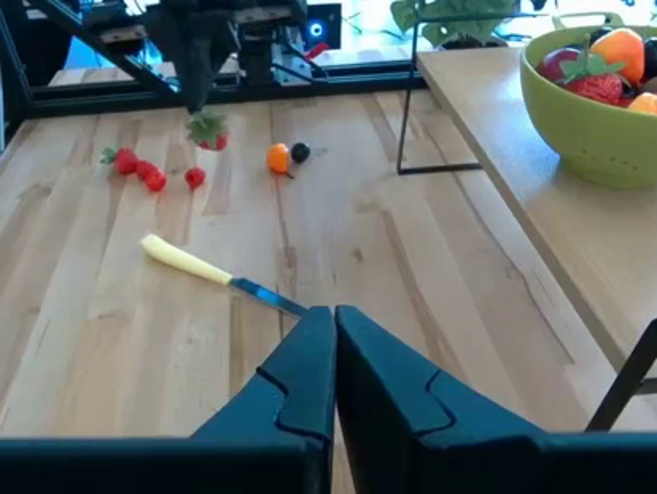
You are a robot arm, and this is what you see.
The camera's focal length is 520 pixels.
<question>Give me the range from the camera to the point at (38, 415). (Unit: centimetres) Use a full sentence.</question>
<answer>Along the camera's viewing axis, the point at (38, 415) is 37.8 cm out.</answer>
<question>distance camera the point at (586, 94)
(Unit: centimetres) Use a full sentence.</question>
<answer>Seen from the camera, the point at (586, 94) lies at a depth of 31.5 cm.</answer>
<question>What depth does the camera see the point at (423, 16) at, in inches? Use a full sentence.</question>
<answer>The point at (423, 16) appears at a camera distance of 26.0 in.</answer>
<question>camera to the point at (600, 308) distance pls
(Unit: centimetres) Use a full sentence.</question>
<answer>The point at (600, 308) has a depth from the camera of 27.9 cm.</answer>
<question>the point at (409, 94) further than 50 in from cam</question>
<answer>No</answer>
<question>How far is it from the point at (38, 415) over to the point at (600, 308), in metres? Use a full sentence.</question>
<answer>The point at (600, 308) lies at a distance from the point at (38, 415) of about 0.389 m.</answer>
